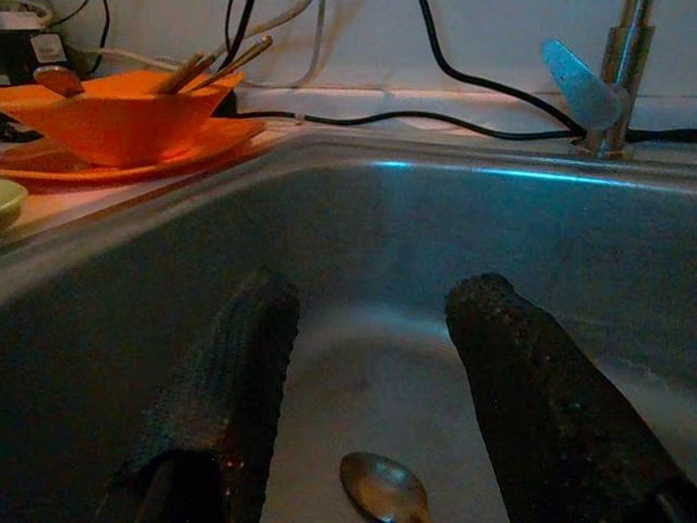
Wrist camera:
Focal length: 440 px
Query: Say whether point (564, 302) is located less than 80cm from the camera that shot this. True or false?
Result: true
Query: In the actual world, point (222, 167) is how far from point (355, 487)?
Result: 25.6cm
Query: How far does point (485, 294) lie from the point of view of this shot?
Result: 9.0cm
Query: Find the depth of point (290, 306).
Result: 9.5cm
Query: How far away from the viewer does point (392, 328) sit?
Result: 39.3cm
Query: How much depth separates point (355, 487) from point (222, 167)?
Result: 6.0cm
